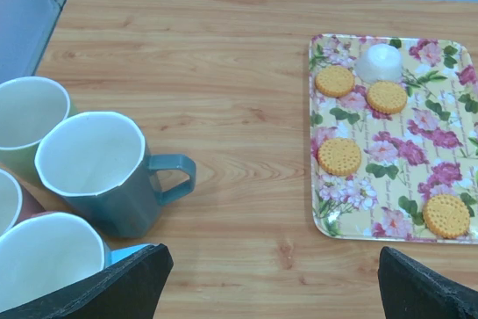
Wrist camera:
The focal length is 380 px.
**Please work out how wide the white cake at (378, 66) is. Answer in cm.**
Approximately 5.7 cm

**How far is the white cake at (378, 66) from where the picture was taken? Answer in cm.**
Approximately 46.5 cm

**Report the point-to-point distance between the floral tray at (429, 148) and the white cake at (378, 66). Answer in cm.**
Approximately 12.1 cm

